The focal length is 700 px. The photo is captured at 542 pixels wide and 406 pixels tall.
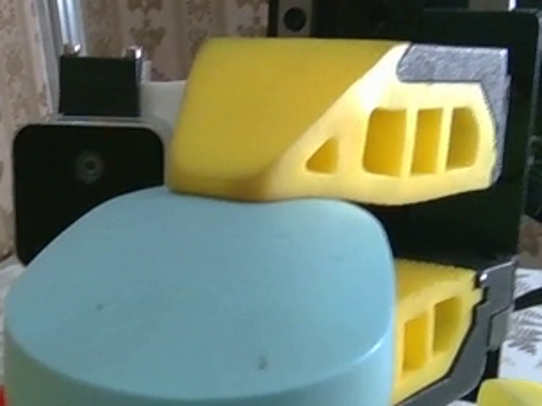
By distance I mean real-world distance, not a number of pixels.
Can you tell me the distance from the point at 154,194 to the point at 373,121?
35 mm

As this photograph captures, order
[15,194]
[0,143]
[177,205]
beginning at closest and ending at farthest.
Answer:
[177,205]
[15,194]
[0,143]

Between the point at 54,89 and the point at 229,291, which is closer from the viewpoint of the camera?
the point at 229,291

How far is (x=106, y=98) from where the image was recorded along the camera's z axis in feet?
0.607

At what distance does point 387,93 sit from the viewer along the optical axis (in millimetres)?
104

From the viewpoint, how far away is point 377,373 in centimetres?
7.0

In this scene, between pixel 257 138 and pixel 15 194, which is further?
pixel 15 194

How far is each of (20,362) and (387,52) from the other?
0.225ft

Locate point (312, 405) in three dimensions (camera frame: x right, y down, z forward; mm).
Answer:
(4, 18, 64)

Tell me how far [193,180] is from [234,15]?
2.350ft

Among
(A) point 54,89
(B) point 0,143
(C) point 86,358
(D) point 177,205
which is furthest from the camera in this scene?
(A) point 54,89

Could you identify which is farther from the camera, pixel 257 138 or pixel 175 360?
pixel 257 138

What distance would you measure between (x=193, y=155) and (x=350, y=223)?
2.4 cm

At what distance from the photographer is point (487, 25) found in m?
0.145

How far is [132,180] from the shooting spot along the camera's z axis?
177 millimetres

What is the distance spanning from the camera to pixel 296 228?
87 mm

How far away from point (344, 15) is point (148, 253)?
0.324ft

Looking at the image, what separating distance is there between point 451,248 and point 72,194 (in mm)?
95

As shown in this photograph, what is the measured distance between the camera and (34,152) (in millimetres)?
176

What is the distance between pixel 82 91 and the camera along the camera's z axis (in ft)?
0.607

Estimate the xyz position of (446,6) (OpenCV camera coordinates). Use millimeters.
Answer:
(39, -44, 155)

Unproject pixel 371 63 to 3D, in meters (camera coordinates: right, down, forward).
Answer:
(0.015, -0.021, 0.103)

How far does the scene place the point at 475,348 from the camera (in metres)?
0.138
